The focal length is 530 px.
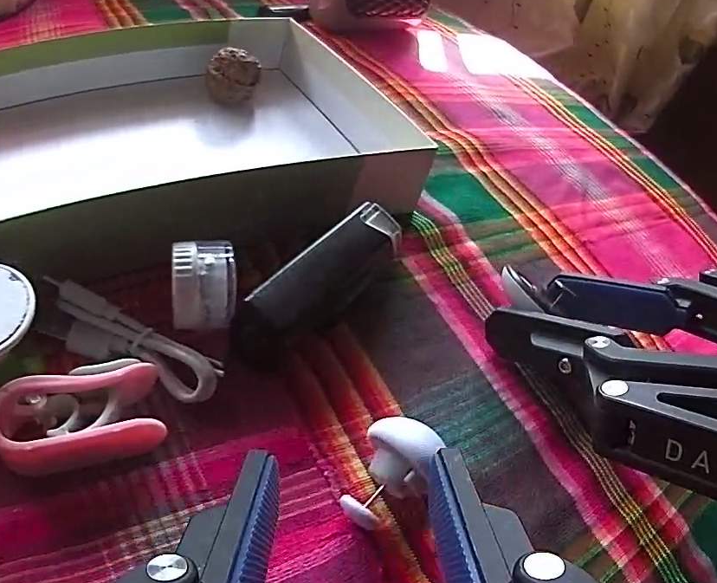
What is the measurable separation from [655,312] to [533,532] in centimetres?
9.5

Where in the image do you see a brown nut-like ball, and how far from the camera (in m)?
(233, 72), 0.246 m

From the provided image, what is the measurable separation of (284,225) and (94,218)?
2.82 inches

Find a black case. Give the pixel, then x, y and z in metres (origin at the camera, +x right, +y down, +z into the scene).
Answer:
(318, 282), at (-0.012, -0.003, 0.155)

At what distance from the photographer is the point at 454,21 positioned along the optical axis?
50.2 centimetres

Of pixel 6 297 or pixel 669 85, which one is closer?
pixel 6 297

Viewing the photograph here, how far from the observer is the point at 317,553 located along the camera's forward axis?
0.13 meters

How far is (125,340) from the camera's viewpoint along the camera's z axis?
0.15 meters

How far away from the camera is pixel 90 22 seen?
0.32 meters

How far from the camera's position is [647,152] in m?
0.38

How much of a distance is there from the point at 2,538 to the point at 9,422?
1.23 inches

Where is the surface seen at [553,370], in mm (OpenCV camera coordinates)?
(62, 24, 161)

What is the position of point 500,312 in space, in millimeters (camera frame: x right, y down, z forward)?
(49, 7, 179)

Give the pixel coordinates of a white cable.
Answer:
(132, 339)

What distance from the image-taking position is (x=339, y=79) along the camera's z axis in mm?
256

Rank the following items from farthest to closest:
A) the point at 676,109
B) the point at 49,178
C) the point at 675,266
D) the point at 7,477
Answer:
1. the point at 676,109
2. the point at 675,266
3. the point at 49,178
4. the point at 7,477

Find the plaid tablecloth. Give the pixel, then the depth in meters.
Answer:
[526,157], 0.303 meters

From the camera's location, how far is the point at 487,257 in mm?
226

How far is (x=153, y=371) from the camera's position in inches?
5.46

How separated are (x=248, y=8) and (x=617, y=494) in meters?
0.43

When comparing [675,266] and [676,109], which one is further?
[676,109]

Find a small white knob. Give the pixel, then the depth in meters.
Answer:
(402,444), 0.128 meters

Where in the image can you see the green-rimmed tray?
[145,213]
